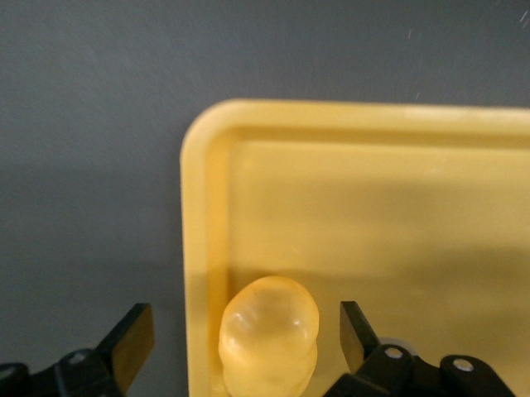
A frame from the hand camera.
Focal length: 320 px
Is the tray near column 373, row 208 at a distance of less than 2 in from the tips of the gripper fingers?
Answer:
no
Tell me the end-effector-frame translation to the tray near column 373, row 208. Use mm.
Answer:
84 mm right, 53 mm up, 65 mm forward.
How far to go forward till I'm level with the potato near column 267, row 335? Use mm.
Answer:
Approximately 24 mm.
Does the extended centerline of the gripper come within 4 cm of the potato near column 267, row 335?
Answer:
yes
